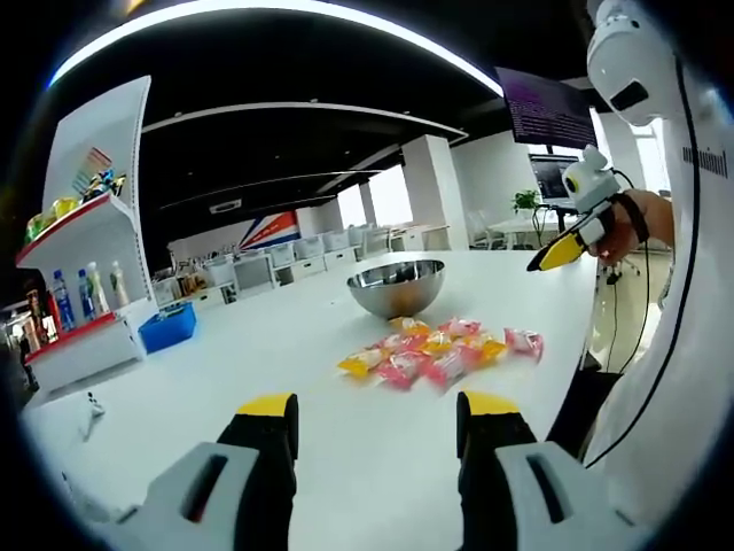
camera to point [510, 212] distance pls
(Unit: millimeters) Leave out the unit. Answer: 4188
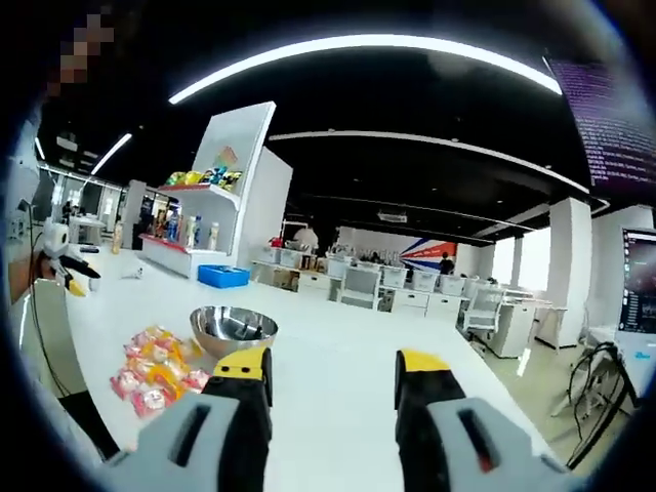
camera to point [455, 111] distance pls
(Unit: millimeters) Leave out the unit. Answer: 1901
